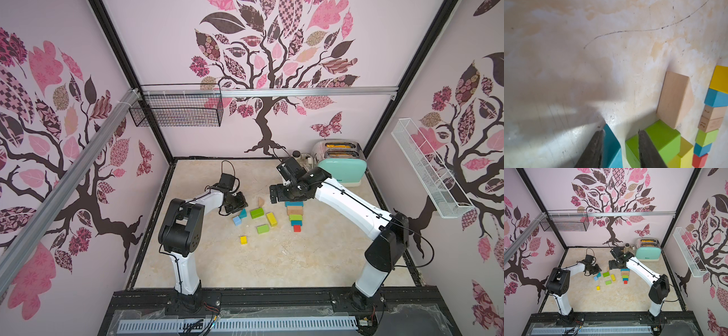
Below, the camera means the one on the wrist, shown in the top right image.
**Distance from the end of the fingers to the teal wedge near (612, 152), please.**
0.011m from the fingertips.

